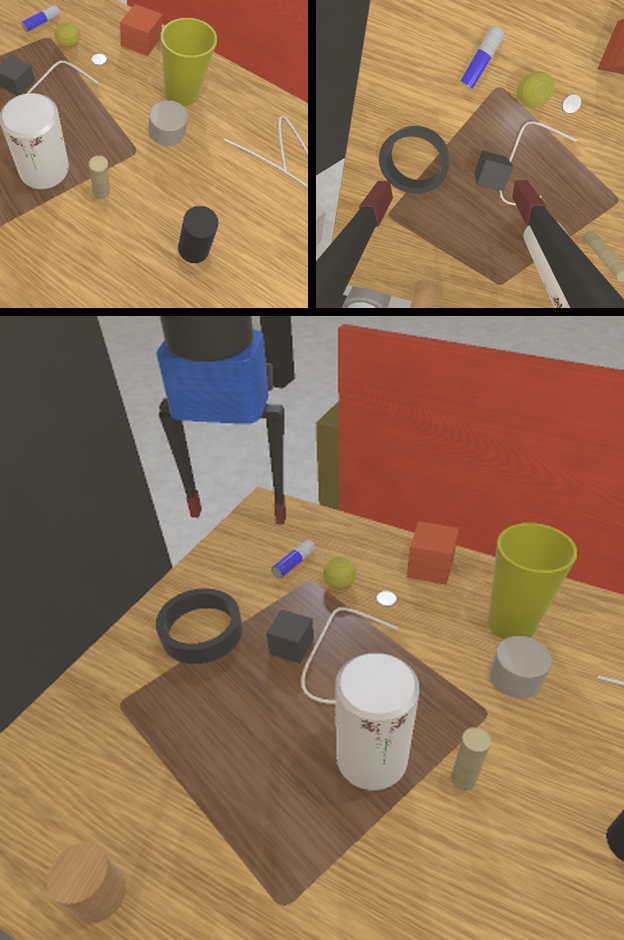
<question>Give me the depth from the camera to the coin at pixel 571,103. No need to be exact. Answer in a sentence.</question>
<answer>The camera is 24 centimetres from the coin at pixel 571,103.</answer>
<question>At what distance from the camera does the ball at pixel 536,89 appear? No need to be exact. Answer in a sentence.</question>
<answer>The camera is 19 centimetres from the ball at pixel 536,89.</answer>
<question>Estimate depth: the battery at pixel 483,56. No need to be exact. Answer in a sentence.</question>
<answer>The camera is 20 centimetres from the battery at pixel 483,56.</answer>
